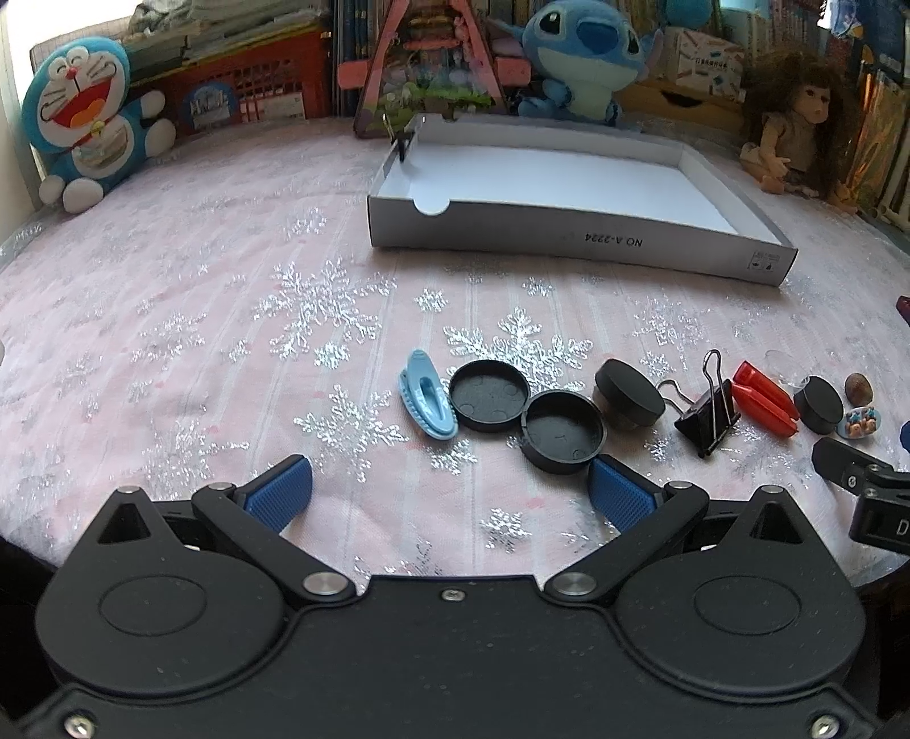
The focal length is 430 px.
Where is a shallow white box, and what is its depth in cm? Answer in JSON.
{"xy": [580, 239], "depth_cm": 24.2}
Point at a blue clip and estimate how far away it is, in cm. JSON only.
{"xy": [428, 402], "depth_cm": 16.7}
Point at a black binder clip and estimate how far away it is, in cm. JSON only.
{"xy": [708, 418], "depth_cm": 15.7}
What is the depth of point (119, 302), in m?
0.227
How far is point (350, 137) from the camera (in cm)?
43.8
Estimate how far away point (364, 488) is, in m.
0.148
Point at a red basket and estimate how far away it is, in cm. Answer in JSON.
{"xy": [245, 86], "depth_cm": 45.8}
